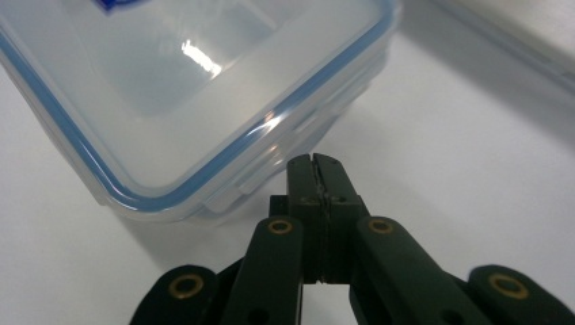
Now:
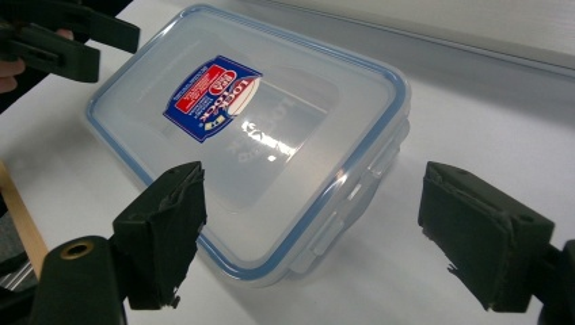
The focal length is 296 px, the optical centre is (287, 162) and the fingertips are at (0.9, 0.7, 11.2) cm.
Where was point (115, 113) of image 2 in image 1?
out of view
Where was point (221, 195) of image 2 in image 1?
[125, 91]
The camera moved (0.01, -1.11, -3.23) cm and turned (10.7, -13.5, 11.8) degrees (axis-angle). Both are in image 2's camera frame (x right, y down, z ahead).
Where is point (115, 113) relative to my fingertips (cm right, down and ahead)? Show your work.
In image 1: out of view, so can't triangulate
Depth by eye ≈ 19.8 cm
Right of the camera = (x - centre x) × depth / focal length = (115 - 287) × 19.8 / 296 = -11.5 cm
Down from the camera = (y - centre y) × depth / focal length = (113 - 162) × 19.8 / 296 = -3.3 cm
Offset = (right, down, depth) - fingertips = (-11.5, -3.3, 19.8) - (0.9, 0.7, 11.2) = (-12.4, -4.0, 8.6) cm
Between the fingers? no
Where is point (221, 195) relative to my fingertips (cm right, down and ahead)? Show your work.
In image 1: (125, 91)
Lens distortion: small
Without the rotation = (125, 91) rotated by (-10.7, 13.5, -11.8) degrees = (204, 175)
Shift in y = 175 - 195 = -20 px
Pixels from centre = 175 - 162 = 13 px
Depth = (focal length × move down - pixels from centre × move ahead) / shift = (296 × (-1.11) - 13 × (-3.23)) / (-20) = (-328.56 - (-41.99)) / (-20) = -286.57 / (-20) = 14.3 cm
Right of the camera = (x - centre x) × depth / focal length = (221 - 287) × 14.3 / 296 = -3.2 cm
Down from the camera = (y - centre y) × depth / focal length = (195 - 162) × 14.3 / 296 = 1.6 cm
Offset = (right, down, depth) - fingertips = (-3.2, 1.6, 14.3) - (0.9, 0.7, 11.2) = (-4.1, 0.9, 3.1) cm
Between the fingers? no
